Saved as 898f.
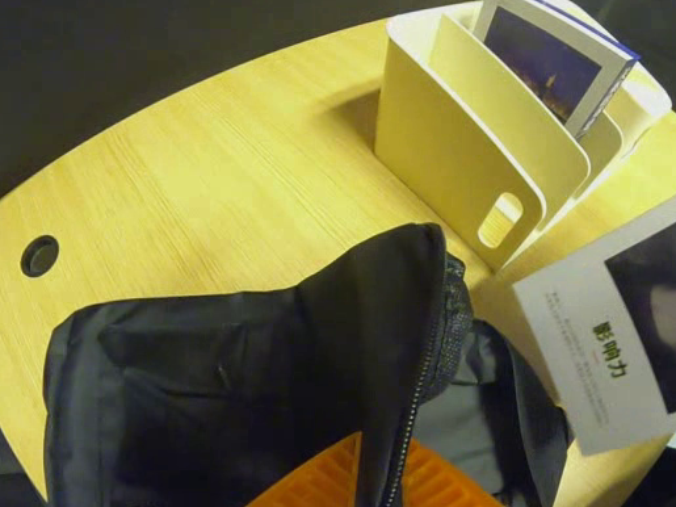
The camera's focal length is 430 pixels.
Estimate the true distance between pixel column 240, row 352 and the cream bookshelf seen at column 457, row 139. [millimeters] Around 281 mm.
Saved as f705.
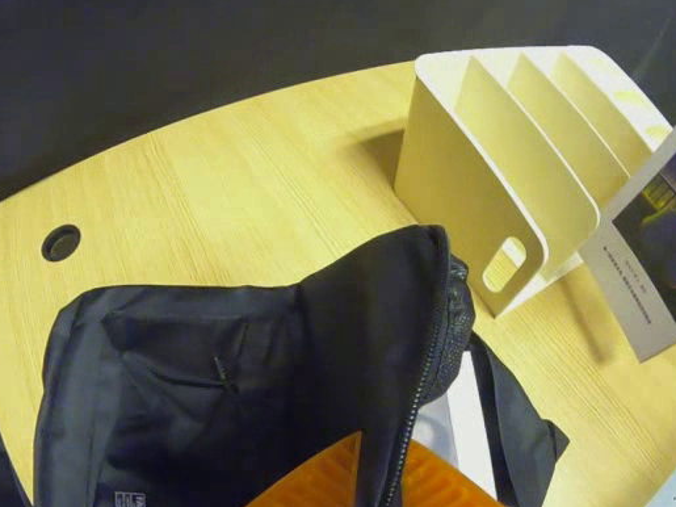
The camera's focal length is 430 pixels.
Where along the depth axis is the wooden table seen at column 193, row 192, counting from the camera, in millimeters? Maybe 508 mm.
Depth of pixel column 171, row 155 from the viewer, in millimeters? The depth is 544 mm.
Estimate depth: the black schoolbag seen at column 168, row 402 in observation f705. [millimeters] 313 mm.
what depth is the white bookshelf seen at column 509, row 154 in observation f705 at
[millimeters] 427 mm from the camera.
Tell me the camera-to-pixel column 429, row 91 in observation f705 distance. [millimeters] Around 372 mm.
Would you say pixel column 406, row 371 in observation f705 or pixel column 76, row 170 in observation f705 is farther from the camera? It would be pixel column 76, row 170 in observation f705.
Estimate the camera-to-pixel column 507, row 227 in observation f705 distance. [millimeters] 356 mm from the camera.
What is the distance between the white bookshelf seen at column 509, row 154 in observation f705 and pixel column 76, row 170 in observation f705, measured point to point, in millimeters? Roughly 581 mm in a straight line.
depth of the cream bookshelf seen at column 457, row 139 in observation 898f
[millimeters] Looks like 359 mm.
